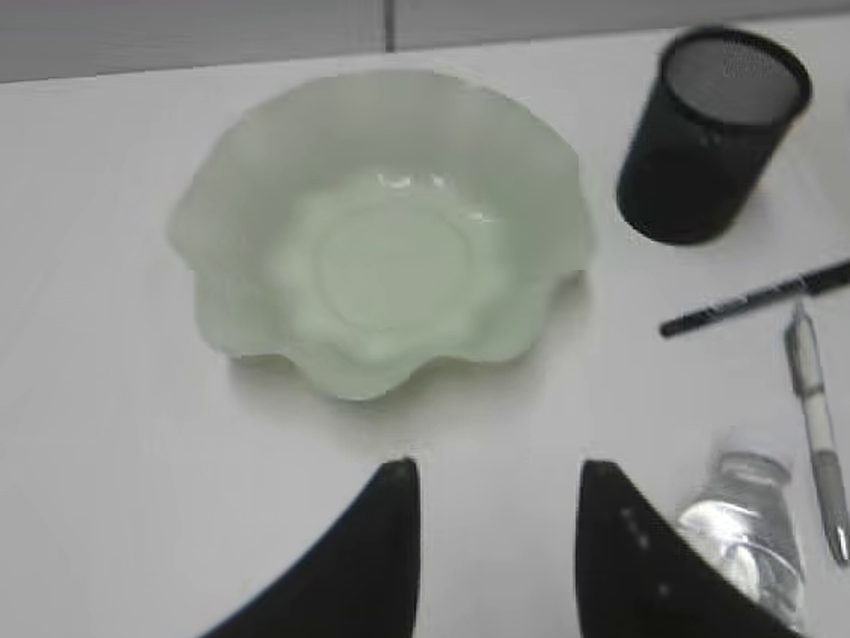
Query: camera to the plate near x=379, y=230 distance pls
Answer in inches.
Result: 17.4 inches.
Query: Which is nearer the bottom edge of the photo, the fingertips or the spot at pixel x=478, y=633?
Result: The spot at pixel x=478, y=633.
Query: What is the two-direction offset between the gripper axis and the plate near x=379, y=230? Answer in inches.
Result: 2.6 inches to the left, 1.4 inches down.
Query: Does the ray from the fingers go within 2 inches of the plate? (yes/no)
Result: No.
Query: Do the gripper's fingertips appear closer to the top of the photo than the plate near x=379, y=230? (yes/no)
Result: No.
